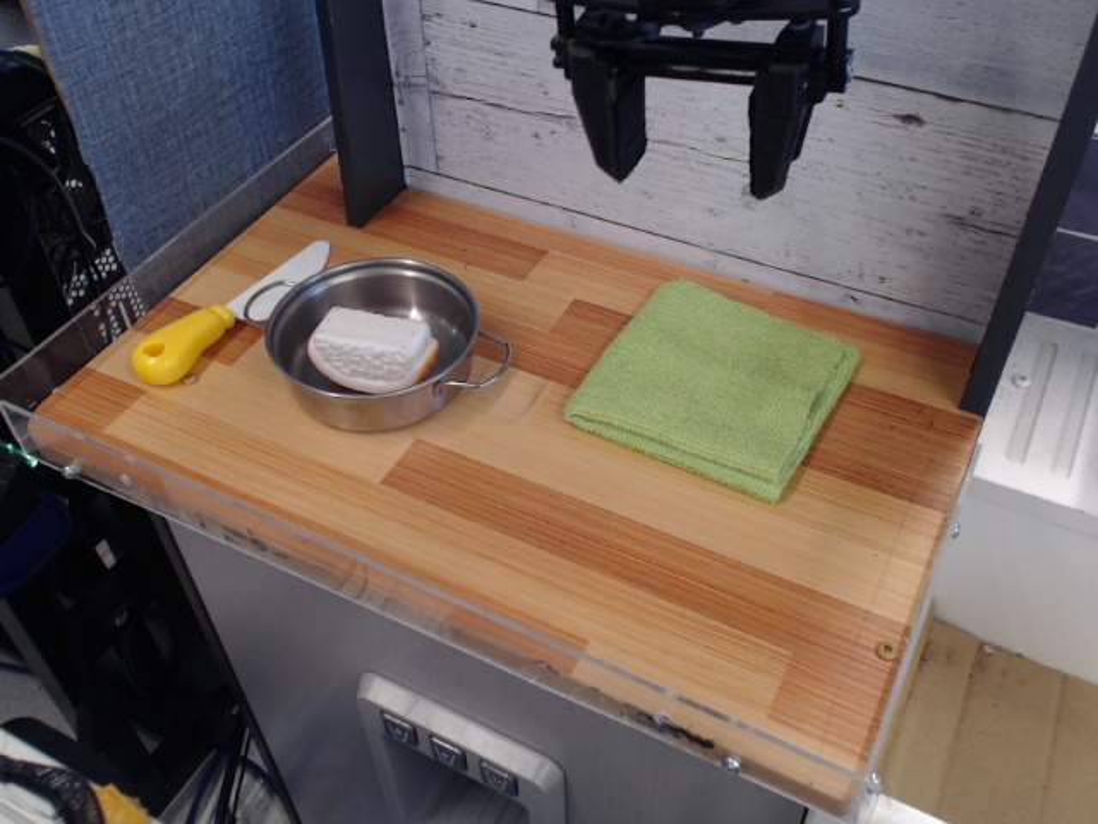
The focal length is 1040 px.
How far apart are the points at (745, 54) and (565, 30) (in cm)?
6.3
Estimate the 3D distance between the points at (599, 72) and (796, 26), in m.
0.065
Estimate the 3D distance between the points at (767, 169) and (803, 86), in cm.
3.2
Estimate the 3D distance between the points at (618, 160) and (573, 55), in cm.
4.2
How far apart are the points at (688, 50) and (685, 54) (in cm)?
0.2
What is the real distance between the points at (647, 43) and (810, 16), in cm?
5.9
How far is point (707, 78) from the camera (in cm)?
34.3
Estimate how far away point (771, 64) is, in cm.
32.2
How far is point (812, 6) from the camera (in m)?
0.313
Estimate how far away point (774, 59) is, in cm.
32.3
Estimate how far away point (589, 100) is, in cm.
35.8
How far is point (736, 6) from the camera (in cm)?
32.0
